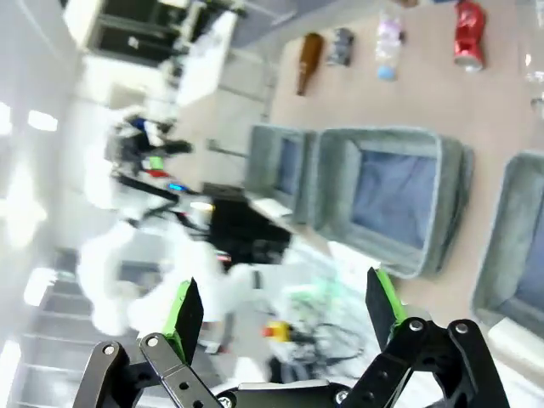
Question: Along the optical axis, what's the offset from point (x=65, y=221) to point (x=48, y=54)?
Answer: roughly -173 cm

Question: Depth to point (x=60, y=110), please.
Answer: roughly 368 cm

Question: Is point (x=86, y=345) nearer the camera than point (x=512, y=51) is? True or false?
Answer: false

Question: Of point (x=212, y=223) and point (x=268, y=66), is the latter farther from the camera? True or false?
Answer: true

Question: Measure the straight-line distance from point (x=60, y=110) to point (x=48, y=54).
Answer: roughly 117 cm

